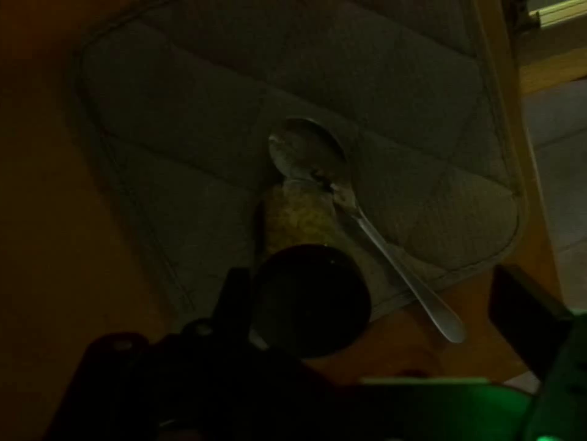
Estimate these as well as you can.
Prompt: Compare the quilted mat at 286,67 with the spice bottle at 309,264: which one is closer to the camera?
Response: the spice bottle

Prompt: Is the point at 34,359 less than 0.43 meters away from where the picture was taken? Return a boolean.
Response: true

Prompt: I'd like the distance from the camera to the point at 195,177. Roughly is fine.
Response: 0.23 meters

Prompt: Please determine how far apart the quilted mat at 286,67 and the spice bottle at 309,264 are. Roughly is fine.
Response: 0.11 meters

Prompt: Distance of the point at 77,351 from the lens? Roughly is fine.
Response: 0.26 meters

